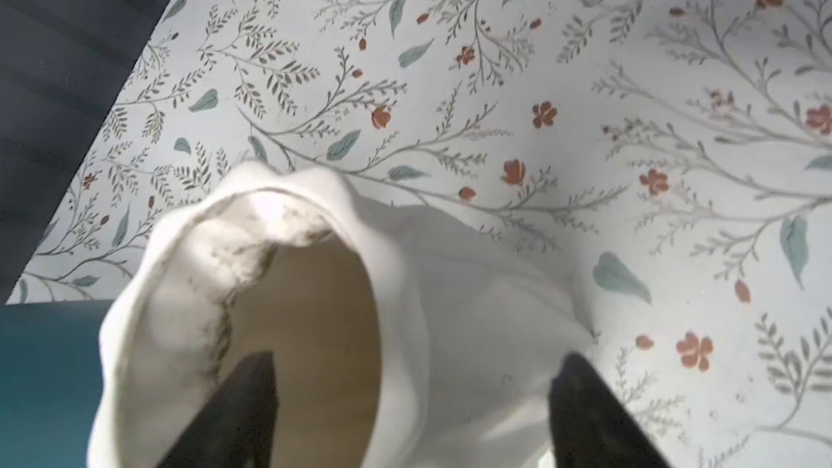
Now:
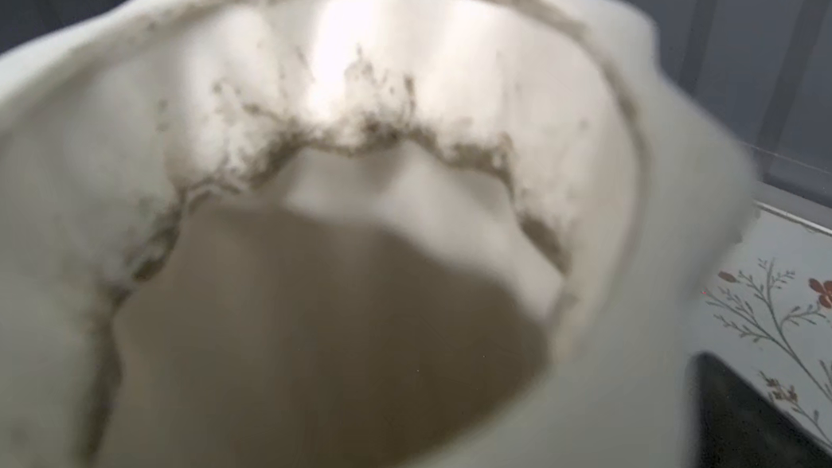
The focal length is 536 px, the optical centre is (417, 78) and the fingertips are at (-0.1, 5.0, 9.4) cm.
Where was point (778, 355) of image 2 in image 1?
[719, 68]
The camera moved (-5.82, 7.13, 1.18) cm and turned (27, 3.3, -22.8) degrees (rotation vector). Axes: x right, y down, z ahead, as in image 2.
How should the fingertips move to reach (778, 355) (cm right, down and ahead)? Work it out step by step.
In image 1: (719, 68)
Lens distortion: small
With the camera's turn undone = (719, 68) rotated by (-27, -3.3, 22.8) degrees = (650, 464)
Parallax in x = 650 - 778 = -128 px
Pixels from centre = 650 - 417 = 233 px
Depth = (focal length * move right - pixels from centre * move ahead) / parallax = (536 * (-5.82) - 233 * 1.18) / (-128) = (-3119.52 - 274.94) / (-128) = -3394.46 / (-128) = 26.5 cm
Right of the camera: about 17.9 cm
Down from the camera: about 13.0 cm
Offset = (right, down, depth) - fingertips = (17.9, 13.0, 26.5) - (-0.1, 5.0, 9.4) = (18.0, 8.0, 17.1) cm
Would the fingertips close on that exact spot? no
